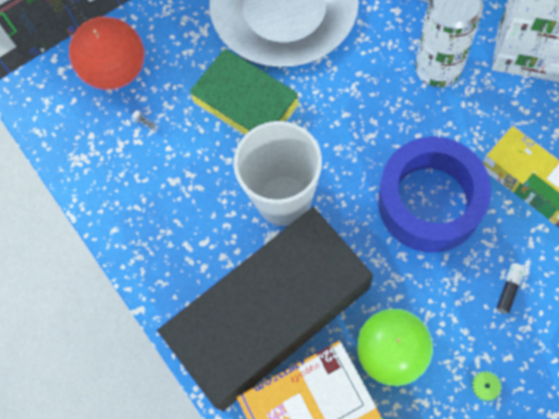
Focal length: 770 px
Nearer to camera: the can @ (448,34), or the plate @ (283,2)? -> the can
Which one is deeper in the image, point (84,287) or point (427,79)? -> point (84,287)
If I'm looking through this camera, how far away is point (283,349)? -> 710mm
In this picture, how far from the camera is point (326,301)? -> 720mm
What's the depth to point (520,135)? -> 792mm
